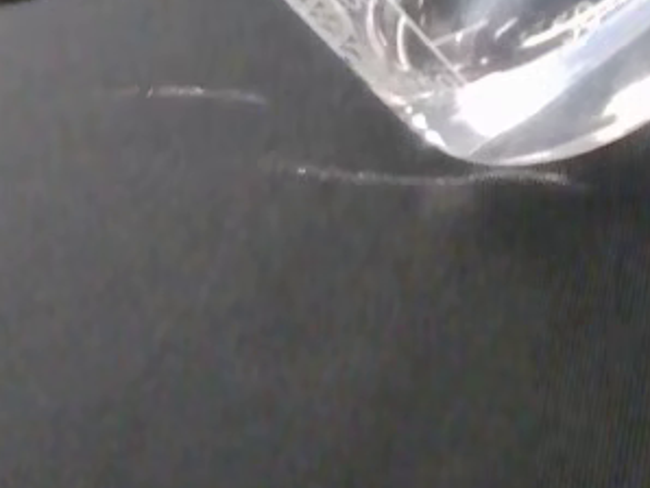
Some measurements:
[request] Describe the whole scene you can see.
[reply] A plain dark grey surface fills most of the view, with two thin, faint whitish streaks across its upper part. A clear, shiny object with a rounded corner and bright reflections comes in from the top right. The picture is rather blurry, so it's hard to tell exactly what the clear object is.
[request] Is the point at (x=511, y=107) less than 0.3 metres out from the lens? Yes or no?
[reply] Yes.
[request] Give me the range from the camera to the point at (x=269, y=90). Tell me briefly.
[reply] The camera is 0.241 metres from the point at (x=269, y=90).
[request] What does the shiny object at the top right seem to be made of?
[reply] Clear plastic or glass
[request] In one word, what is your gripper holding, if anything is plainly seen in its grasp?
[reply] Nothing
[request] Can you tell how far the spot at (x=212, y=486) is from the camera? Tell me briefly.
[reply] I'd estimate 0.187 metres.
